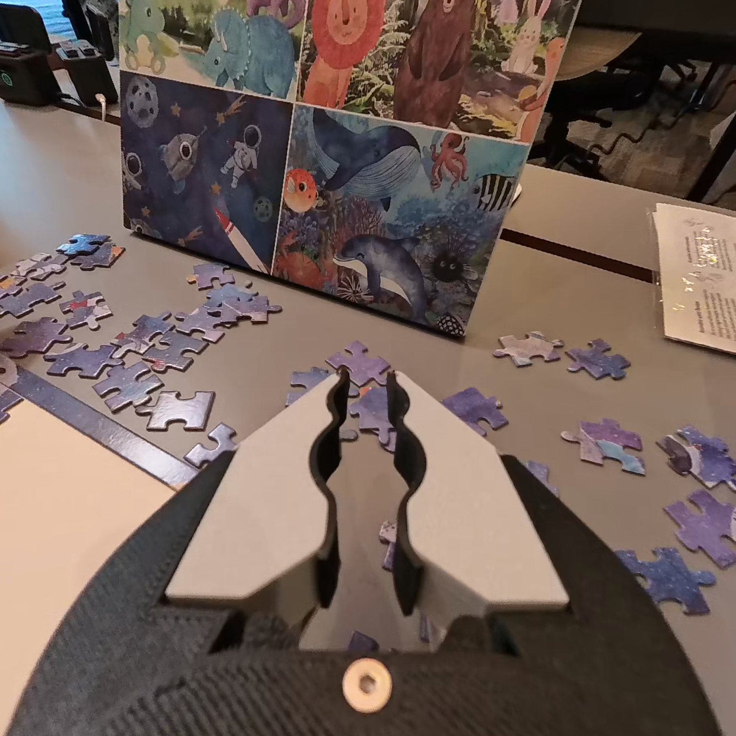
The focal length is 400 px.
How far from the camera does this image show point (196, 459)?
20.2 cm

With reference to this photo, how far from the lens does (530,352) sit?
263 millimetres

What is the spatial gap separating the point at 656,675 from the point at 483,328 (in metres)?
0.243

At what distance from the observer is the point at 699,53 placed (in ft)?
4.047

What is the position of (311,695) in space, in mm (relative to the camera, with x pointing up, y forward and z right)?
(-40, 45, -7)

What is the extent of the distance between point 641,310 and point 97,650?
352 mm

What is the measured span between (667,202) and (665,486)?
0.350 metres

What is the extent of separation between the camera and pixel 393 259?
274 mm

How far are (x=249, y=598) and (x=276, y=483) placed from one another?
0.026 m

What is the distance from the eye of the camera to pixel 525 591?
61 millimetres

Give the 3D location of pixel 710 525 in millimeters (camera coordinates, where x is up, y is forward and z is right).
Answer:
(-76, 181, 162)

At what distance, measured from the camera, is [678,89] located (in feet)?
10.832

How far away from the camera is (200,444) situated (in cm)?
21.0

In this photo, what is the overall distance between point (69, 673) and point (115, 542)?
0.481 ft

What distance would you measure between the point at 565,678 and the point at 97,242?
0.413 metres

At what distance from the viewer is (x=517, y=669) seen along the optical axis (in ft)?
0.155

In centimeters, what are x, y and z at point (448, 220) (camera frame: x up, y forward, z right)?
(8.8, 25.6, 4.9)

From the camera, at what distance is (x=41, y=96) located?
576 mm
